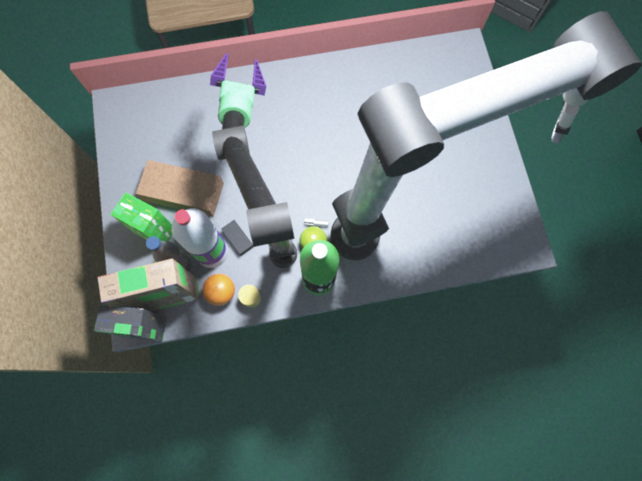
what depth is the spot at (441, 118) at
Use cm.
76.8

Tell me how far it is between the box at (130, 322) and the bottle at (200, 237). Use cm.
24.8

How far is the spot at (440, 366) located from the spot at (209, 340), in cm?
101.3

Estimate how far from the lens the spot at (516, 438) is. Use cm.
207.1

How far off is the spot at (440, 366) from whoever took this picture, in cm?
214.4

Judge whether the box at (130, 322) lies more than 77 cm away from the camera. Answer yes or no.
yes

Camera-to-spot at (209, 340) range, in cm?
216.5

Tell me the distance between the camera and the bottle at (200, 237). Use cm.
109.5

